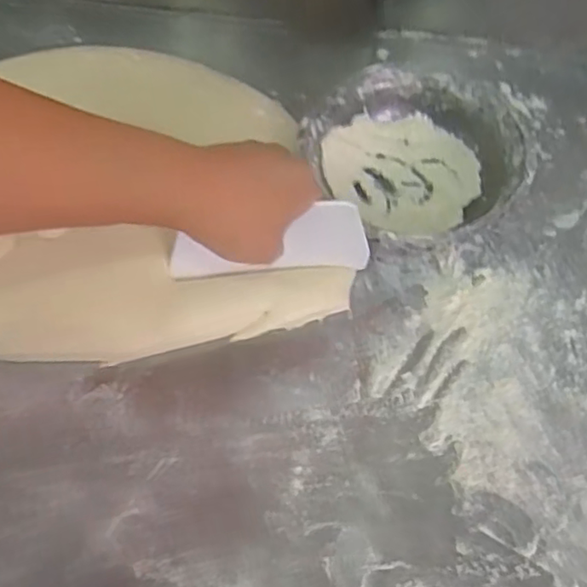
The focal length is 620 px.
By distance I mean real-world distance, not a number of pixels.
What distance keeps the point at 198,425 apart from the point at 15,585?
0.155m

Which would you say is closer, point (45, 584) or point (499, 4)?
point (45, 584)

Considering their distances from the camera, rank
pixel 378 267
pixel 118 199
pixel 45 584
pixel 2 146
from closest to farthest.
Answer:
pixel 2 146 → pixel 118 199 → pixel 45 584 → pixel 378 267

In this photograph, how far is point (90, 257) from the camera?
458 mm

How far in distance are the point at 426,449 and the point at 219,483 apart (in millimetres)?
147

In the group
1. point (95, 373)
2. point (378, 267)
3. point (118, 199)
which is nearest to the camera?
point (118, 199)

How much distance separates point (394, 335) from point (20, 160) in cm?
29.7

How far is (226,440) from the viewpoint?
0.437 metres

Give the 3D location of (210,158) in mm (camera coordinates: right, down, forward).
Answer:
(-49, -79, 366)

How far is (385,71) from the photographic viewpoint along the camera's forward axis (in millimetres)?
554

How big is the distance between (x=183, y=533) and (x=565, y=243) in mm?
379

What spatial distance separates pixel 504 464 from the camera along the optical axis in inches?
17.03

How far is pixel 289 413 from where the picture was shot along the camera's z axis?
44.7 centimetres

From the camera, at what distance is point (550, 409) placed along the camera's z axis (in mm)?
455

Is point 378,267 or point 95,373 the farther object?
point 378,267

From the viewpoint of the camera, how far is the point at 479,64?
64.5 cm

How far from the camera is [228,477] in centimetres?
42.5

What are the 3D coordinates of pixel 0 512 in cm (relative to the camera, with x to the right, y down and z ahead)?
(-19.9, 14.8, 40.9)

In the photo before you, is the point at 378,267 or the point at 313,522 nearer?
the point at 313,522

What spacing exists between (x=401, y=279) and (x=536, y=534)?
0.683 feet

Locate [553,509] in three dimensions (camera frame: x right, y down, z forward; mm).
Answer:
(174, 145, 418)

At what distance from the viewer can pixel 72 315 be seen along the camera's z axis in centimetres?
45.8

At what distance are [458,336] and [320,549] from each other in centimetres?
18.9
